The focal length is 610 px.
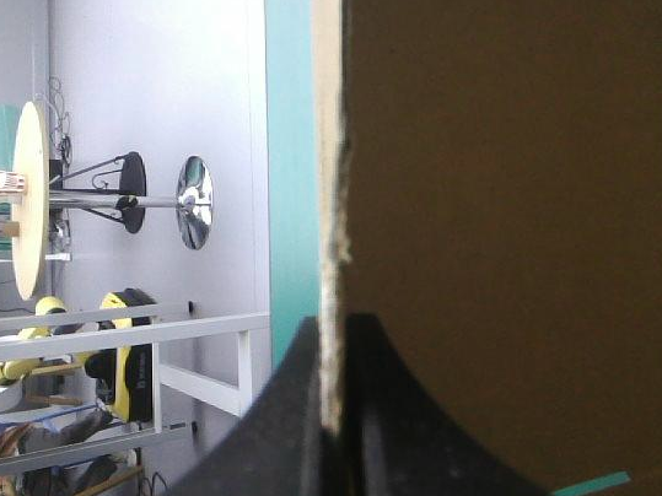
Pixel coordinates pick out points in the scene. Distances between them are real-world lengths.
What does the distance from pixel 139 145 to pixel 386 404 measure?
5.191 metres

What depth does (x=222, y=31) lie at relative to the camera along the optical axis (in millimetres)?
3822

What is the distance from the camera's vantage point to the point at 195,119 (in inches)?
166.15

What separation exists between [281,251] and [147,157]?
180.28 inches

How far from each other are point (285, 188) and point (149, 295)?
4.731 m

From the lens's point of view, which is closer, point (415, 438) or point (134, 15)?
point (415, 438)

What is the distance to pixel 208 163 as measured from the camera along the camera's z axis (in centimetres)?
414.6

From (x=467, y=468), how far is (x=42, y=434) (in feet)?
16.601

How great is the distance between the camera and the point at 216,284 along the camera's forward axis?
13.467 feet

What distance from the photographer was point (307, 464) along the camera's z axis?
0.072 metres

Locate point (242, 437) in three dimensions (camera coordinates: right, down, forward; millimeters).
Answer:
(-11, 24, 79)

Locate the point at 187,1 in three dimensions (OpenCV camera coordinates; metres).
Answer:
(-1.001, -1.718, 4.140)

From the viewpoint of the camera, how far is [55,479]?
4.317 meters

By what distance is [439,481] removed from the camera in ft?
0.220

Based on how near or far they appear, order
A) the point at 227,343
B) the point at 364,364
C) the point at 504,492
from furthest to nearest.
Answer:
the point at 227,343 > the point at 364,364 > the point at 504,492

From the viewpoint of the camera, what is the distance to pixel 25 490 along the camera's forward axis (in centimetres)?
416.7

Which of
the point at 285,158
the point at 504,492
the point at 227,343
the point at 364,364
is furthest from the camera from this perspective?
the point at 227,343

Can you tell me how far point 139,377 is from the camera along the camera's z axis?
454.8 cm

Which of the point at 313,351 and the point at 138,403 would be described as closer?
the point at 313,351

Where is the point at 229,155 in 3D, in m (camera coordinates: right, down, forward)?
(-0.666, -0.607, 3.932)

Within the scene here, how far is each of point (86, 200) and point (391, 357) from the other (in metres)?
6.212

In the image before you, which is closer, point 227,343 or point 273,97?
point 273,97

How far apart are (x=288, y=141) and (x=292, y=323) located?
0.582ft
